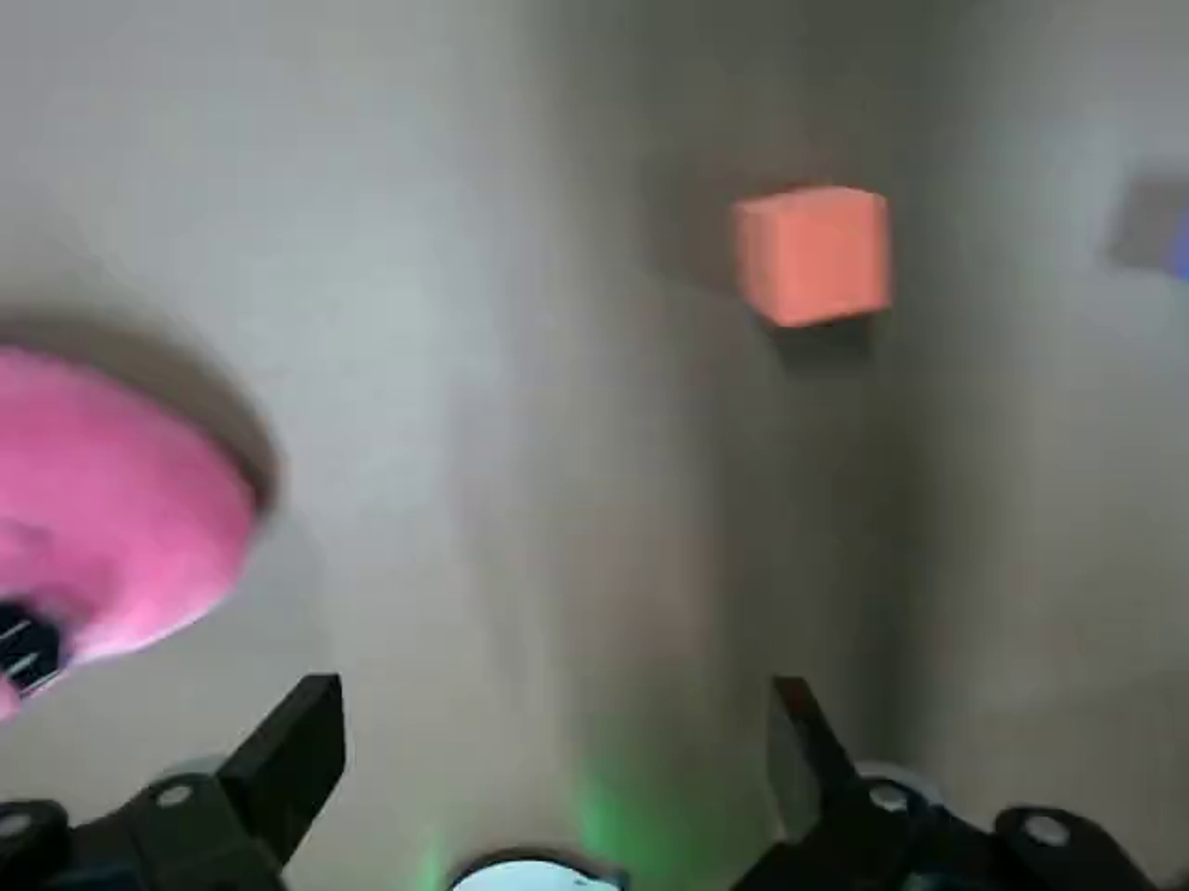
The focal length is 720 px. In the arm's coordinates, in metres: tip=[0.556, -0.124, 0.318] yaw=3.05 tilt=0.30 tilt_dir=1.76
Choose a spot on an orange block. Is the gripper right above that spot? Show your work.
Orange block: pixel (812, 253)
Spot straight below the gripper: (547, 330)
Error right in the image ≈ 0.143 m
Error up in the image ≈ 0.052 m
Image right, in the arm's axes = (cos(yaw), sin(yaw)) = (cos(3.05), sin(3.05)) = (-0.996, 0.091)
Image up, in the arm's axes = (-sin(yaw), cos(yaw)) = (-0.091, -0.996)
Move = error right · image right + error up · image up = 0.143 · (-0.996, 0.091) + 0.052 · (-0.091, -0.996) = (-0.147, -0.039) m
Goal = tip + move = (0.556, -0.124) + (-0.147, -0.039) = (0.409, -0.163) m
Length of the move = √((-0.147)² + (-0.039)²) = 0.152 m
Lined up (within 0.02 m)? 0.152 ≥ 0.02, so no
